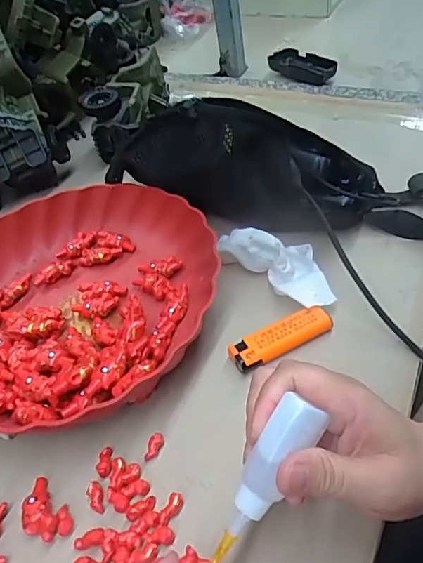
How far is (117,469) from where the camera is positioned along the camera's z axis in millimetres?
312

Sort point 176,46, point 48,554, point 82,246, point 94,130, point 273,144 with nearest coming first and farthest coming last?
1. point 48,554
2. point 273,144
3. point 82,246
4. point 94,130
5. point 176,46

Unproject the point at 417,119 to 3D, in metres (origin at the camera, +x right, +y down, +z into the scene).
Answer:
(0.254, -0.200, 0.562)

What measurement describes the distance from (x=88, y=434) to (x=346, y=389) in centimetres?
18.8

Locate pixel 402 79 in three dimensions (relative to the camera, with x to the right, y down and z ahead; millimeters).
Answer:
(281, -298, 670)

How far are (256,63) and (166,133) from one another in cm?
42.3

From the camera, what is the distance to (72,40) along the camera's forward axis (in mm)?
634

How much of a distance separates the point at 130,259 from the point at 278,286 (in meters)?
0.150

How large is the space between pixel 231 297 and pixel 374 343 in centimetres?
12.2

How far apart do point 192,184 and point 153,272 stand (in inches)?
3.50

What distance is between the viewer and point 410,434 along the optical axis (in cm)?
23.8

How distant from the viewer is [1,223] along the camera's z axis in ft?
1.487

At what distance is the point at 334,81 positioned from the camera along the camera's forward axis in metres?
0.678

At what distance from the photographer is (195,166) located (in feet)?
1.346

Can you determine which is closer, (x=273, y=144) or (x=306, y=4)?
(x=273, y=144)

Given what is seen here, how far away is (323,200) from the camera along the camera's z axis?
433 millimetres

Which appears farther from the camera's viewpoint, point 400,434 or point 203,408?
point 203,408

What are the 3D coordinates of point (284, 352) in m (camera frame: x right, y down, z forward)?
(0.054, 0.052, 0.349)

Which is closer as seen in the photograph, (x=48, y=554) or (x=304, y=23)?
(x=48, y=554)

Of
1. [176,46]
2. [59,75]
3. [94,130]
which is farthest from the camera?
[176,46]

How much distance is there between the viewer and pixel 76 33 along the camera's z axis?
0.624 m

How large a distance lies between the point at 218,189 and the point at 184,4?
73.8 centimetres

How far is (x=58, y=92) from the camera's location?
598 mm
